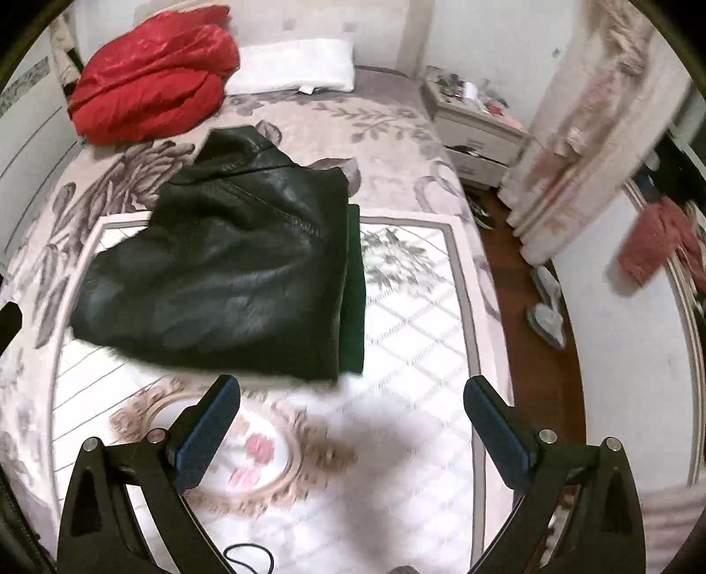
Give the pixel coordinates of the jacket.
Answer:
(230,274)

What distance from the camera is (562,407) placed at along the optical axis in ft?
3.04

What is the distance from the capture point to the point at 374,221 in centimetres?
58.1

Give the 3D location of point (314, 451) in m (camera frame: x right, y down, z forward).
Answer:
(-0.056, 0.239, 0.380)

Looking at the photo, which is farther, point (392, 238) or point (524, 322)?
point (524, 322)

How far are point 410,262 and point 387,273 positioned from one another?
6.2 centimetres

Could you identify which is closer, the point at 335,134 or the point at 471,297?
the point at 471,297

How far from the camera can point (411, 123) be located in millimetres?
816

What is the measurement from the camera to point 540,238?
1030 millimetres

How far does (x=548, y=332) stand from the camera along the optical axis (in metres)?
1.02

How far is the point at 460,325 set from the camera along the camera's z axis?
1.657ft

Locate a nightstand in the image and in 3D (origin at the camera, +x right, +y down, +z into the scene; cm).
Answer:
[477,124], at (59.5, -82.6, 96.9)

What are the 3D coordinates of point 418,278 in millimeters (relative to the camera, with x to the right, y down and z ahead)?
(137, -45, 535)

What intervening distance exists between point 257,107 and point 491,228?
4.181 feet

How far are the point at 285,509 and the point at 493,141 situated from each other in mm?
1510

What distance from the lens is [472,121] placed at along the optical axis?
959 mm

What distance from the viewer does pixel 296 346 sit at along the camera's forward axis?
308mm

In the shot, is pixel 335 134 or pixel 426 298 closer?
pixel 426 298

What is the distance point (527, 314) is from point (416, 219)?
892 mm
